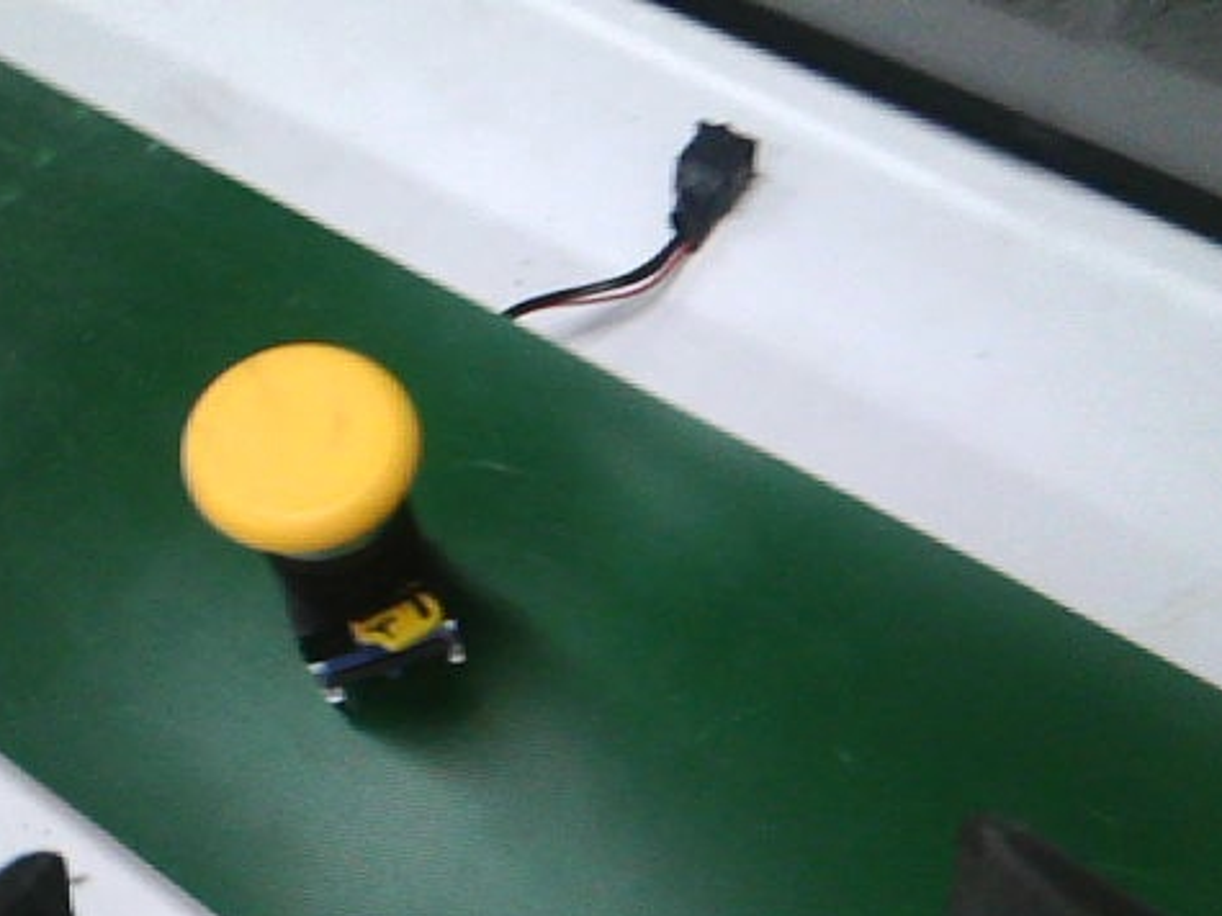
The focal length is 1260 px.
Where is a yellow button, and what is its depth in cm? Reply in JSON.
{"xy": [299, 438], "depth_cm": 19.7}
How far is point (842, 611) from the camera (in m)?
0.259
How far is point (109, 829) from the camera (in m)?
0.250
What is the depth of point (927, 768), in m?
0.244
